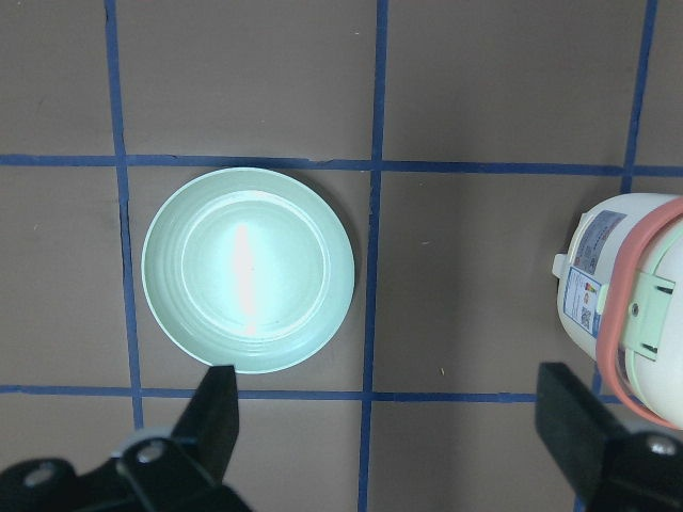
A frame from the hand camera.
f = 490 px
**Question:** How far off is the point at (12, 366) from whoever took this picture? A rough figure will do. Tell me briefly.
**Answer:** Roughly 50 cm.

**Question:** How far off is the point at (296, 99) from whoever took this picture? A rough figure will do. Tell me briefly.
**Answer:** Roughly 46 cm.

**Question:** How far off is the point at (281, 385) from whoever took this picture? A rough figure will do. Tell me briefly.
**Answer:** Roughly 50 cm.

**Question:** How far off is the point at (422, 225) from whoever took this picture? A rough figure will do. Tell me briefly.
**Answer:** Roughly 48 cm.

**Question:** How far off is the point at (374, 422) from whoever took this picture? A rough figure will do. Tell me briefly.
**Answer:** Roughly 51 cm.

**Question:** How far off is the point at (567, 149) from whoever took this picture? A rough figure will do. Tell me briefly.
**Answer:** Roughly 47 cm.

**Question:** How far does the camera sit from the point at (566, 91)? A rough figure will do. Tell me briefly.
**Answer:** The camera is 47 cm from the point at (566, 91).

